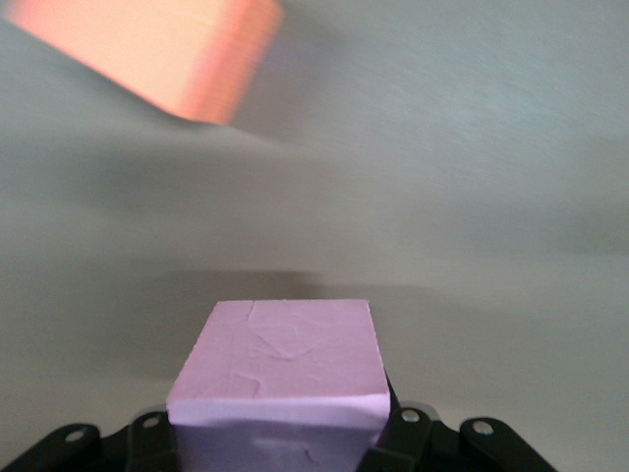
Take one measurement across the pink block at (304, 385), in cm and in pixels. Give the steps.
Real span: about 6.4 cm
Edge pixels: (173, 387), (386, 384)
Span in pixels = sqrt((386 - 173)^2 + (387 - 384)^2) = 213 px
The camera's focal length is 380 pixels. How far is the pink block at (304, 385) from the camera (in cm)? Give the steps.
Distance = focal length * real span / span in pixels = 380 * 6.4 / 213 = 11.4 cm
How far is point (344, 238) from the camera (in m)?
0.206
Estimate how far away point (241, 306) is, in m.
0.160
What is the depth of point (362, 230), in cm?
20.5
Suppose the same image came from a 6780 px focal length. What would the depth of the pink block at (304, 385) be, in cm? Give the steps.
Distance = focal length * real span / span in pixels = 6780 * 6.4 / 213 = 203.7 cm
